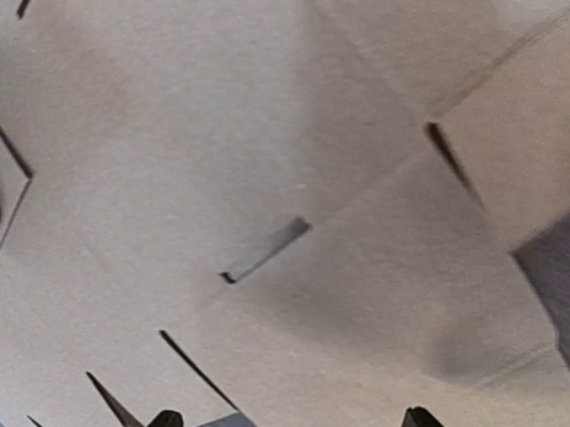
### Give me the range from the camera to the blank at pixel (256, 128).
roughly 9.7 cm

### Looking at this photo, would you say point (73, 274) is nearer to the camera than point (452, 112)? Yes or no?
no

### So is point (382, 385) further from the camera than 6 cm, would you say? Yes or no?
yes

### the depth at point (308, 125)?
roughly 9.2 cm

